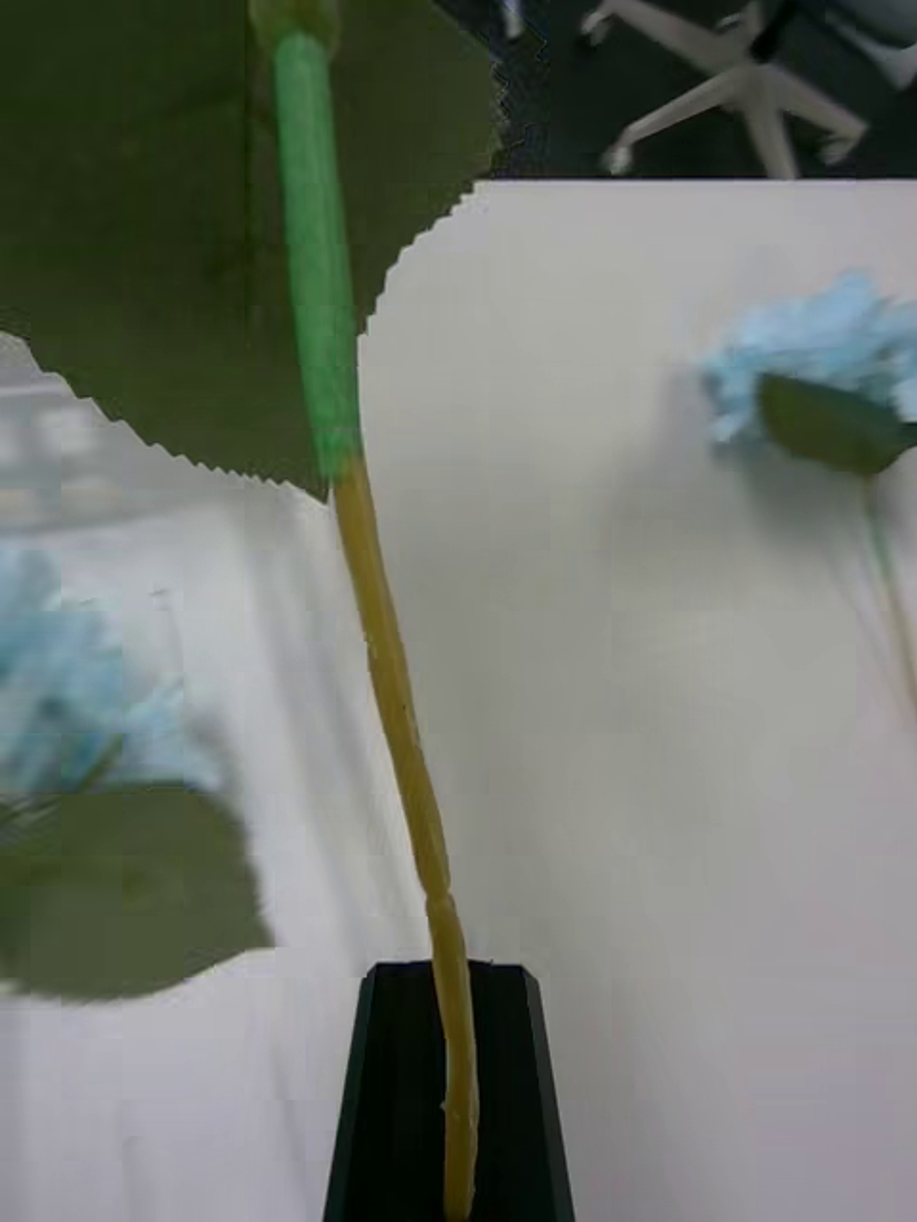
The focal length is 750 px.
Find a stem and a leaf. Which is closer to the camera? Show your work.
Stem: pixel (874, 516), depth ≈ 44.1 cm
Leaf: pixel (138, 888), depth ≈ 27.5 cm
Comparison: 27.5 < 44.1
Closer to the camera: leaf
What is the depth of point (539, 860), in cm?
32.5
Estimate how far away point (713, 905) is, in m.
0.339
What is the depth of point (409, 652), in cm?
33.8
